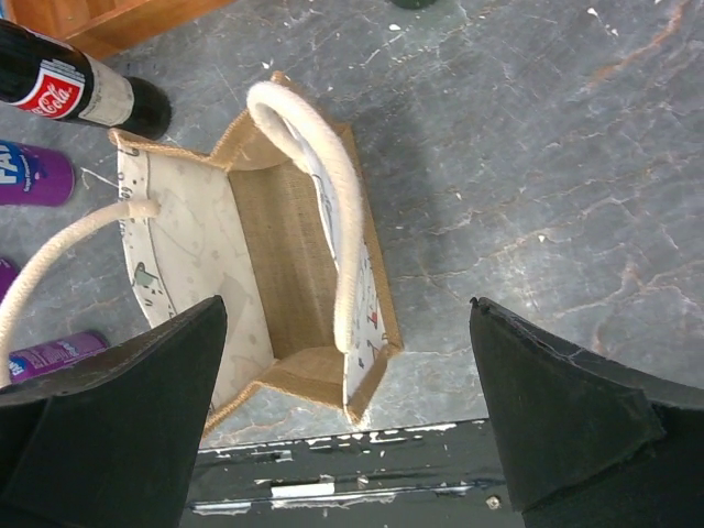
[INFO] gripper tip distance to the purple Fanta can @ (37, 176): 0.44m
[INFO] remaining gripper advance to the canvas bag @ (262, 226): 0.22m
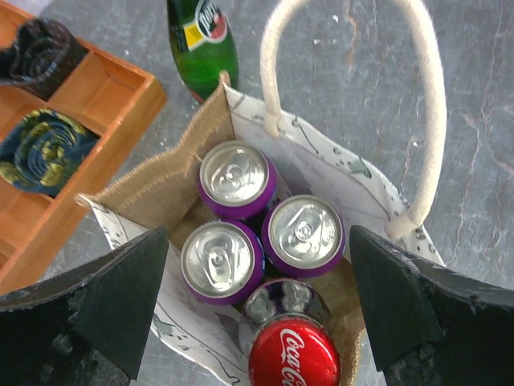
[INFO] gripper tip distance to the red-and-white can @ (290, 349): 0.07m
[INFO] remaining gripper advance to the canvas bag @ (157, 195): 0.07m
